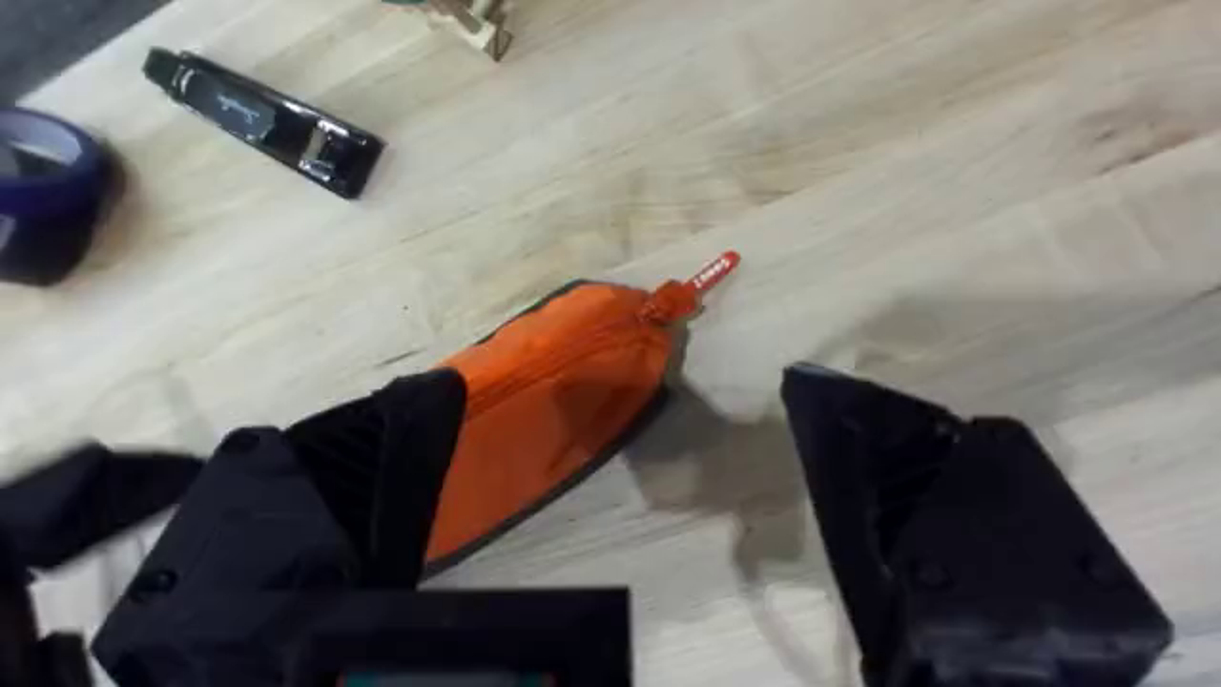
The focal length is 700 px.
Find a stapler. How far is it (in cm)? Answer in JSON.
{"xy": [258, 119], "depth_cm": 37.4}
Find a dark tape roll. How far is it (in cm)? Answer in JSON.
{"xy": [39, 191], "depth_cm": 44.8}
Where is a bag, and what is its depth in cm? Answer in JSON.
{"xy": [544, 411], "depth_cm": 29.5}
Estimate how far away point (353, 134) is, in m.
0.413
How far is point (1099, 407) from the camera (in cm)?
28.3
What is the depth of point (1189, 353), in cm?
27.6
